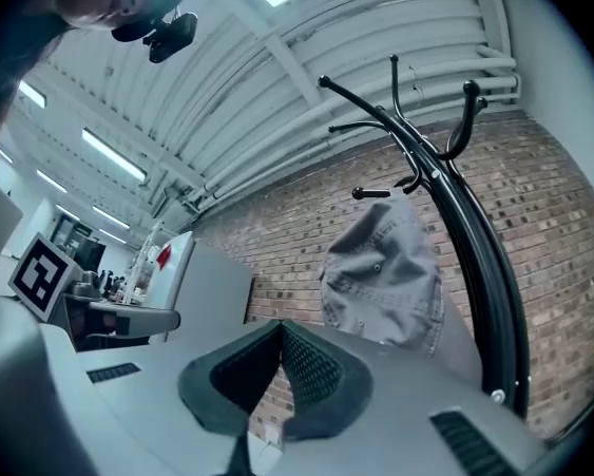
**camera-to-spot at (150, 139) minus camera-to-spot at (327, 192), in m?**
0.26

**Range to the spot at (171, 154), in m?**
1.70

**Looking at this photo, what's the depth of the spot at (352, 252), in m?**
0.20

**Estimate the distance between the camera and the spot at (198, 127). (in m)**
1.43

